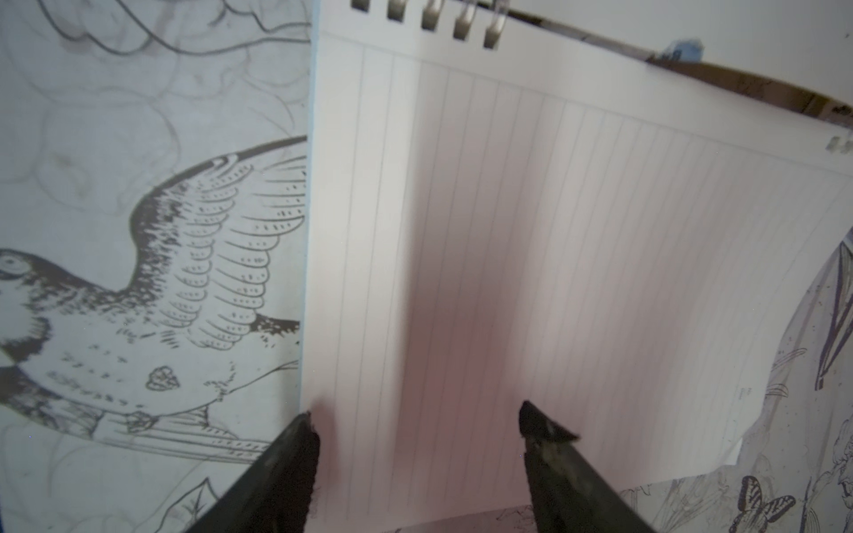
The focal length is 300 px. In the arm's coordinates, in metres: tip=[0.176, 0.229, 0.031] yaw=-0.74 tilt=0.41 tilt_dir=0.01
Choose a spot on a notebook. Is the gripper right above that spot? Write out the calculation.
Notebook: pixel (579, 223)
Spot straight below the gripper: (402, 388)
Offset right in the picture ≈ 0.070 m
Offset up in the picture ≈ 0.060 m
Picture right, in the arm's axes = (cos(yaw), sin(yaw)) = (cos(-0.74), sin(-0.74)) = (0.738, -0.674)
Picture up, in the arm's axes = (-sin(yaw), cos(yaw)) = (0.674, 0.738)
Move = offset right × picture right + offset up × picture up = 0.070 × (0.738, -0.674) + 0.060 × (0.674, 0.738) = (0.092, -0.003) m
Target = tip + move = (0.176, 0.229) + (0.092, -0.003) = (0.268, 0.226) m
Length of the move = √(0.092² + (-0.003)²) = 0.092 m
Lined up (within 0.02 m)? 0.092 ≥ 0.02, so no
